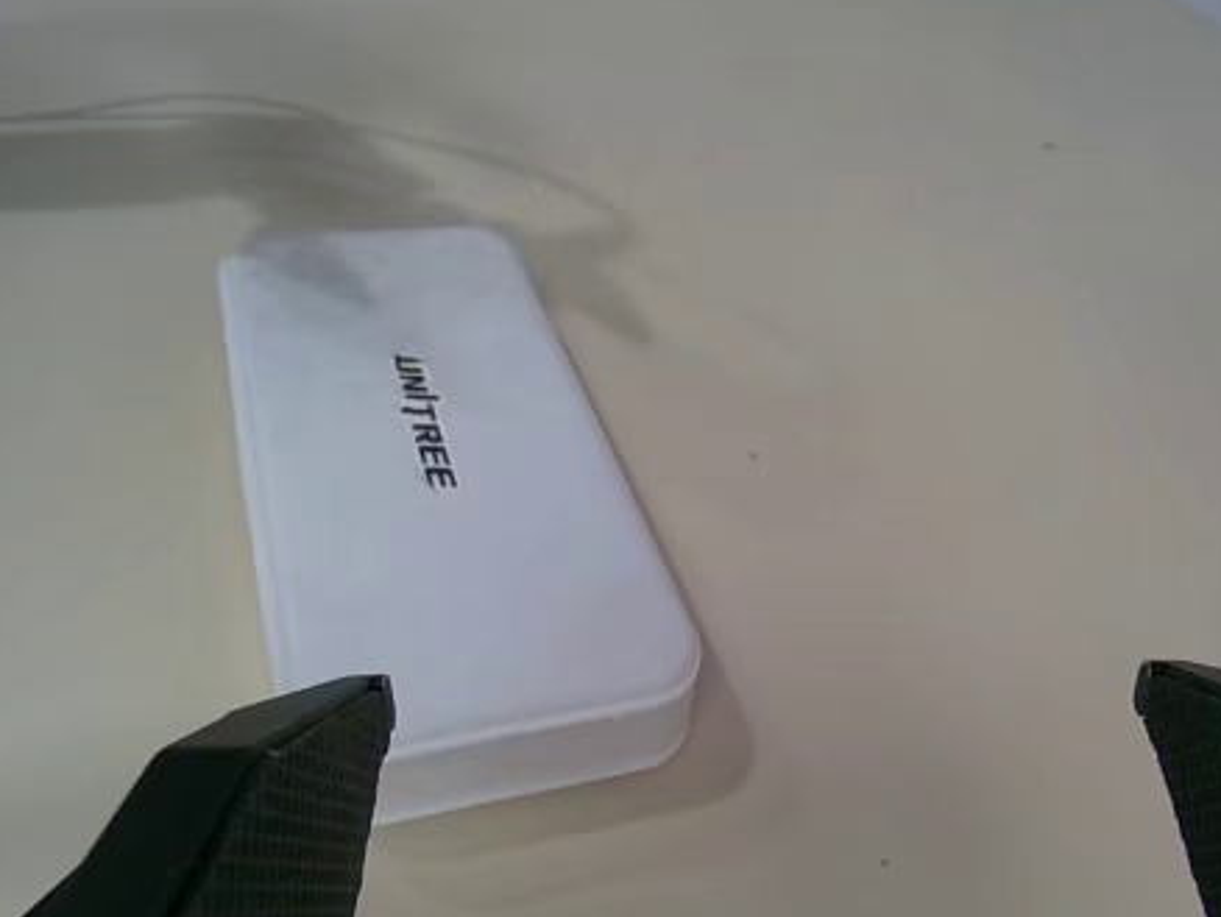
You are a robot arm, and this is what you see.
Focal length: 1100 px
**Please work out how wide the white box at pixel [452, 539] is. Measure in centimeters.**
Looks like 8.0 centimeters.

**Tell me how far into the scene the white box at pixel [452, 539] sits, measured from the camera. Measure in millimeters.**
Somewhere near 228 millimeters.

